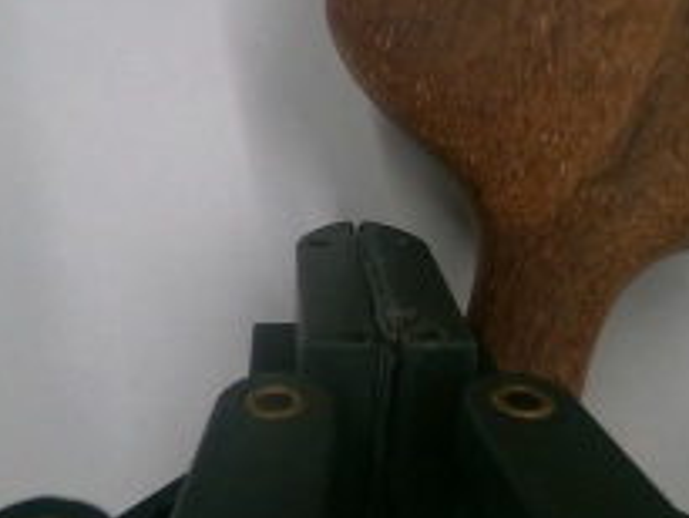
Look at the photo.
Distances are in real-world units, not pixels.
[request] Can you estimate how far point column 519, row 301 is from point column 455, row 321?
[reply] 9 millimeters
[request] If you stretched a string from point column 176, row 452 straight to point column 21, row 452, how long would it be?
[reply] 24 millimeters
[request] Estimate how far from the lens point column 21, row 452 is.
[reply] 113 millimeters
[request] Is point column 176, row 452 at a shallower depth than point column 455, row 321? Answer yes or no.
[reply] no
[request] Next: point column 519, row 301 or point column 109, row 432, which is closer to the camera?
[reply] point column 519, row 301
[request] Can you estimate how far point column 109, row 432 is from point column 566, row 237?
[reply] 76 millimeters
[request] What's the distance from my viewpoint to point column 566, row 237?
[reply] 82 millimeters
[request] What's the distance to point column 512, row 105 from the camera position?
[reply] 94 millimeters
